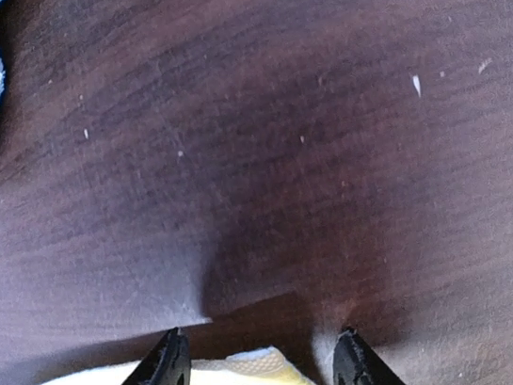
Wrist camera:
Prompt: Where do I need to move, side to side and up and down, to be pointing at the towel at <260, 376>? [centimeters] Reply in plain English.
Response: Just 0.0cm to the right and 1.6cm down.

